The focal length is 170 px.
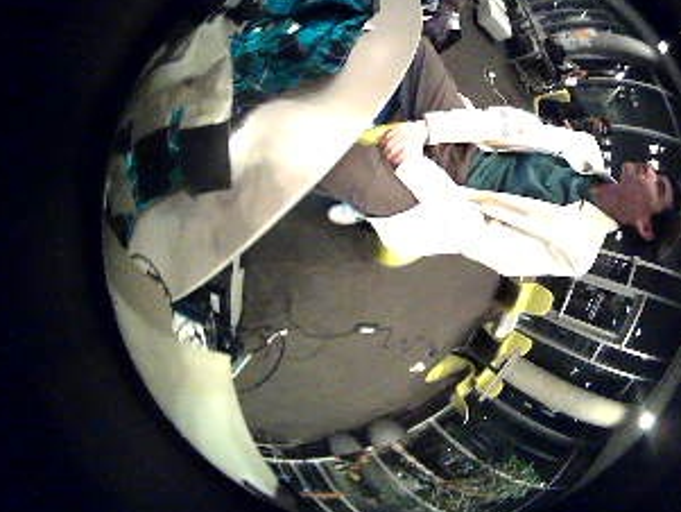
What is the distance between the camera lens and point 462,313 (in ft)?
5.282

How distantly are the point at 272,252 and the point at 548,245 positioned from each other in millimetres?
1115

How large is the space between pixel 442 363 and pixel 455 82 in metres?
3.170

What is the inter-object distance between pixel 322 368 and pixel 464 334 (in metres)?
1.839

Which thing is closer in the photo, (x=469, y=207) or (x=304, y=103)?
(x=304, y=103)

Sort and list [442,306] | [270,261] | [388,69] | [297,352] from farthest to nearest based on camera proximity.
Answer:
[442,306], [297,352], [270,261], [388,69]

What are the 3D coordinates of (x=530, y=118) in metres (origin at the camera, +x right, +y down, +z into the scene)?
(0.521, -0.400, 0.169)

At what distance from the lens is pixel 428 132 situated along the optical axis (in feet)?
1.100

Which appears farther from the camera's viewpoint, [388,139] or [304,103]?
[388,139]

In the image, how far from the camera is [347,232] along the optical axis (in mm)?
988

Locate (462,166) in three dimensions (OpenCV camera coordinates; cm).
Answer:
(32.2, -24.5, 33.8)

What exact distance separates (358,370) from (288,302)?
90.5cm

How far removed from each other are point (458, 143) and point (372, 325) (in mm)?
1259

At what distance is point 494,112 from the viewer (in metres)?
0.235

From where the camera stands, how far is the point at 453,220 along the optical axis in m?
0.341

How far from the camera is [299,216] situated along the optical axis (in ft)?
2.979

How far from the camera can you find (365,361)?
1389 mm

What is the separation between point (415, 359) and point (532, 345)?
10.390ft

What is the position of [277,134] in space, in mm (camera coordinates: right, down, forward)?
(-76, -117, 153)

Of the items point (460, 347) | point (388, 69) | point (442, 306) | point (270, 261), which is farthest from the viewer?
point (460, 347)

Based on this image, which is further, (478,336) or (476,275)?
(478,336)

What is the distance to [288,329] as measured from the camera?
1.112 meters

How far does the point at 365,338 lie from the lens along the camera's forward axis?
1290mm
